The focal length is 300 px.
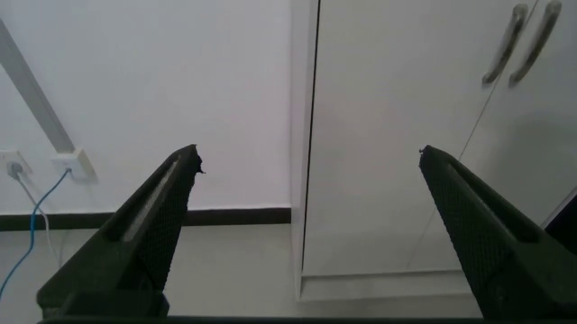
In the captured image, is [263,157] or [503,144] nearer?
[503,144]

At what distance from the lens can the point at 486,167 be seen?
1.391 ft

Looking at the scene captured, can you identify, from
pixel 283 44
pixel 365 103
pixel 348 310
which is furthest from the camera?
pixel 348 310

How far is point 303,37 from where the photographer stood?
321mm

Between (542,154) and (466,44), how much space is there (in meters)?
0.229

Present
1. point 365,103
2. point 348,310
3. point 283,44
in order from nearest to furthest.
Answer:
point 365,103, point 283,44, point 348,310

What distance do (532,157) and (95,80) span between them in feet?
2.416

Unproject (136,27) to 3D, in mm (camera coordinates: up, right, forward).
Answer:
(237, -258, 499)

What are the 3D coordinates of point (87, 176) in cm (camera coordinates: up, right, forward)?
(-2.4, -45.0, 65.9)

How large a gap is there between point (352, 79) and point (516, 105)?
21.7cm

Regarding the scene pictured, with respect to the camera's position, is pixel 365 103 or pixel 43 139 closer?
pixel 365 103

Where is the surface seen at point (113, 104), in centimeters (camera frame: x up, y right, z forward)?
(12.1, -34.5, 57.8)

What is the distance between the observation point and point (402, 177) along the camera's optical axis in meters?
0.429

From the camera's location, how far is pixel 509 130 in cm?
38.6

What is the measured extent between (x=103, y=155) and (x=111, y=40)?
0.259 meters

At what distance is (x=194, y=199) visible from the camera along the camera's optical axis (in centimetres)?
74.0

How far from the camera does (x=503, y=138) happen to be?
392 millimetres

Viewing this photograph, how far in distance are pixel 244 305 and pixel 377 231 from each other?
353 millimetres

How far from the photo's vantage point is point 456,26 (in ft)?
0.981

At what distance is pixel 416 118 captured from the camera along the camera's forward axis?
36.3 cm

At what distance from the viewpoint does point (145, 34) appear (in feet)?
1.661

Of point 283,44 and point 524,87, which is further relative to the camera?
point 283,44

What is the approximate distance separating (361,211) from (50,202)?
29.29 inches
